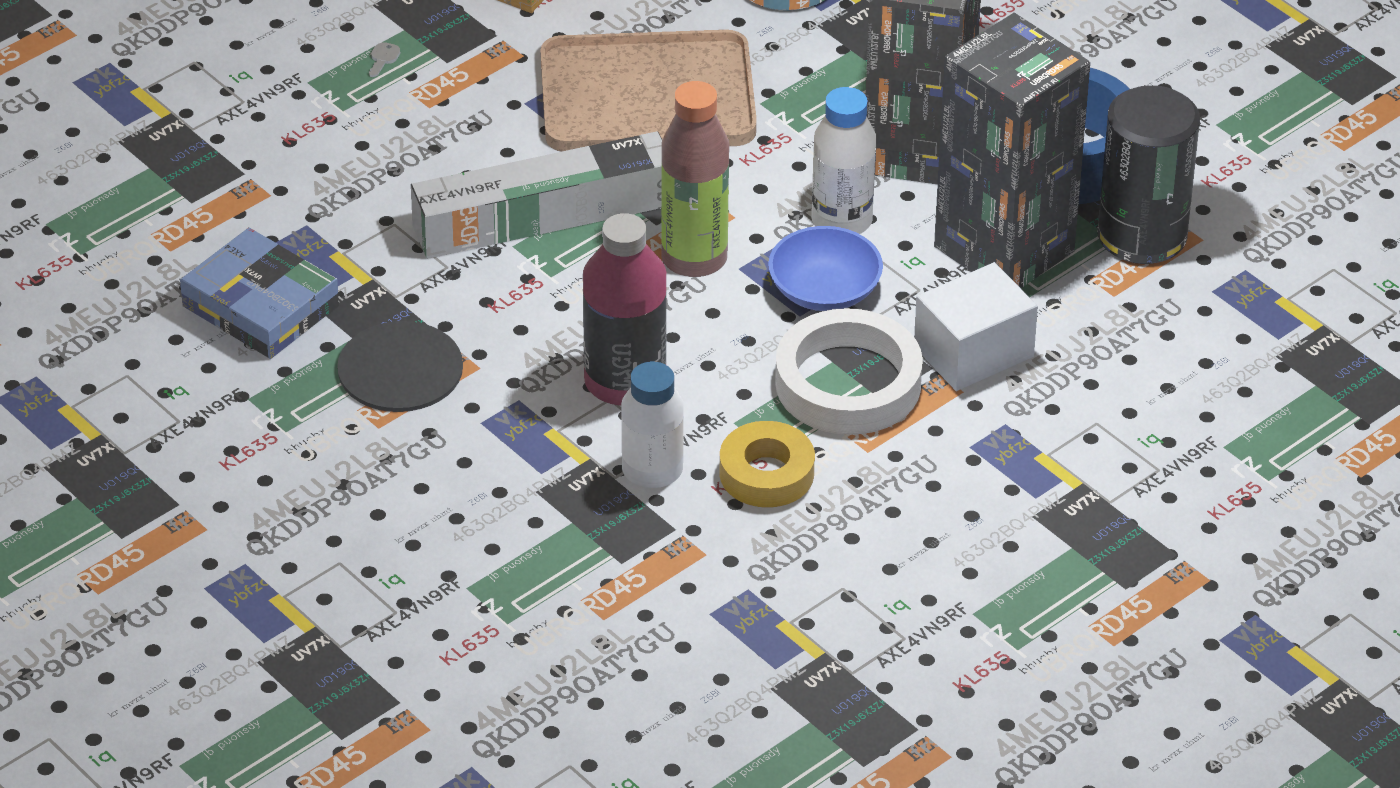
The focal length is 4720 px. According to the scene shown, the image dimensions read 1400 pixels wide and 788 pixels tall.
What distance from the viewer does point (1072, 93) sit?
3334 mm

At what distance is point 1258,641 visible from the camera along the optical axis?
3182 mm

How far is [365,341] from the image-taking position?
3.378m

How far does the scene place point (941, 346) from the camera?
3.344 meters

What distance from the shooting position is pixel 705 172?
11.040 ft

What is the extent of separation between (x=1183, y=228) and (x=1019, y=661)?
42.7 cm

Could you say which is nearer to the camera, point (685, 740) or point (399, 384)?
point (685, 740)

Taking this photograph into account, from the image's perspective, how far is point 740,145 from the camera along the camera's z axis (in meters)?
3.538

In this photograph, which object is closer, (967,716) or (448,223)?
(967,716)

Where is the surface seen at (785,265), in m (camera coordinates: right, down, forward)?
(0.062, -0.093, 3.428)

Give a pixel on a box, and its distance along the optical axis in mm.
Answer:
(1011, 150), 3328 mm

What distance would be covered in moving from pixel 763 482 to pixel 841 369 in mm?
145

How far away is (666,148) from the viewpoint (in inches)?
132.58

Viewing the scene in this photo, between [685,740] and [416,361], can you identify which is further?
[416,361]

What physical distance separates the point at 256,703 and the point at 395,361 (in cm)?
33.3

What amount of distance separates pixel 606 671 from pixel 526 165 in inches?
18.38

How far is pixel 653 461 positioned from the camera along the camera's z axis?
3.263 meters

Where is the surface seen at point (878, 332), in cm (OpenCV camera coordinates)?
(12.7, -4.4, 336.5)
